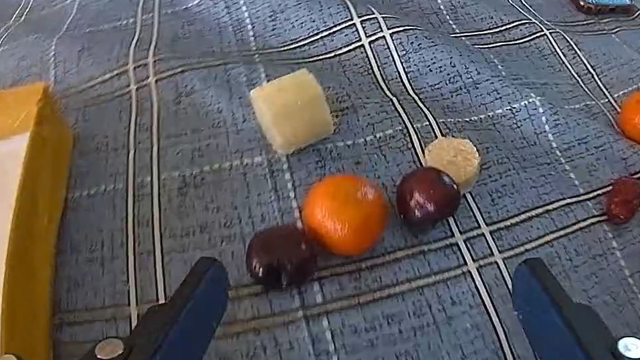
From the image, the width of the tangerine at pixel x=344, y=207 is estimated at 0.04 metres.
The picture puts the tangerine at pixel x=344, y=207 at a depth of 0.17 metres.
